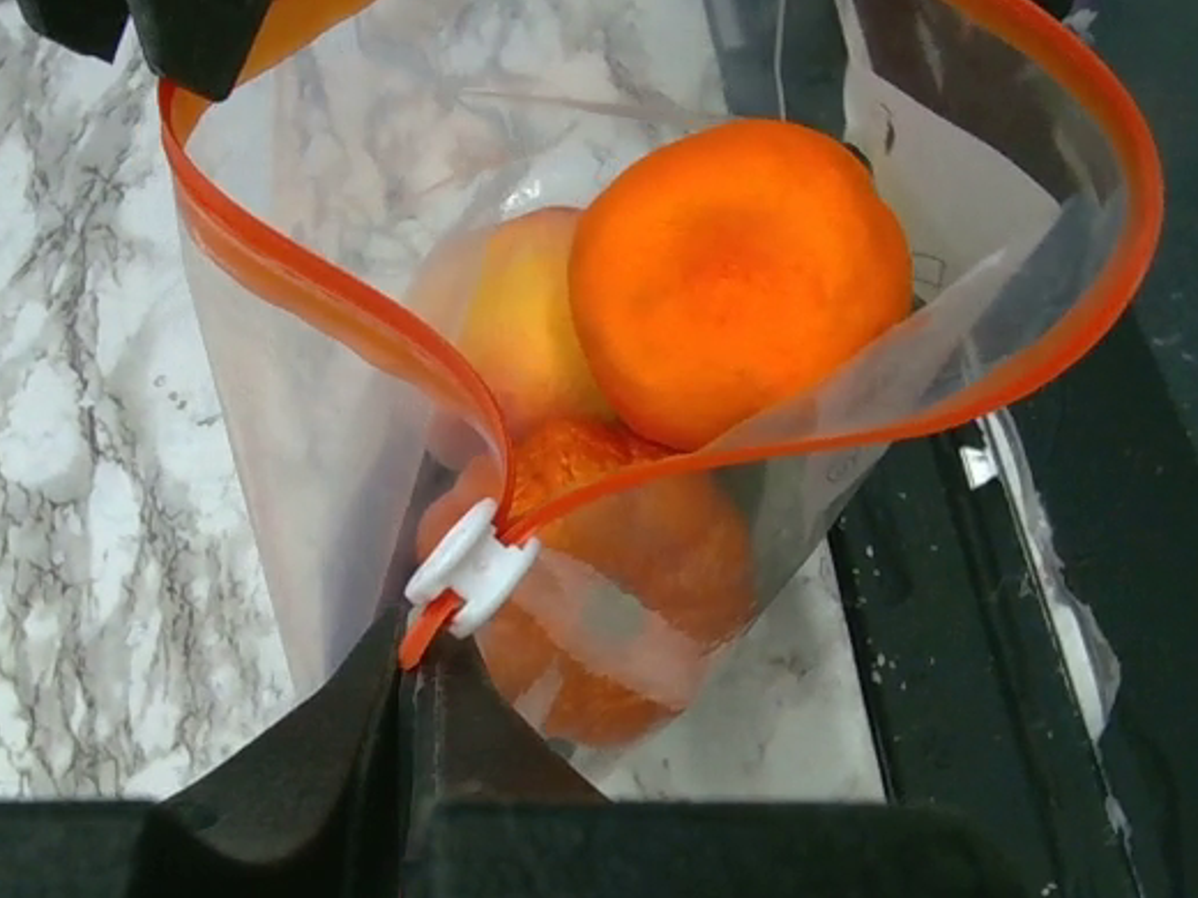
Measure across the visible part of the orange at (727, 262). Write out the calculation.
Real size ~ 6.0 cm
Edges: (667, 147), (796, 394)
Size in pixels = sqrt((796 - 667)**2 + (394 - 147)**2) = 279 px
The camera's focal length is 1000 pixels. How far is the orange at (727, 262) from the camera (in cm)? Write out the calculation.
Distance from the camera = focal length * real size / size in pixels = 1000 * 6.0 / 279 = 21.5 cm
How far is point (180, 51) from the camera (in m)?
0.139
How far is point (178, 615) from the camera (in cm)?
40.9
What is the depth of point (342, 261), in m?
0.465
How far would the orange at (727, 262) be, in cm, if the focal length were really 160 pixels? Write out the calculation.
Distance from the camera = focal length * real size / size in pixels = 160 * 6.0 / 279 = 3.4 cm
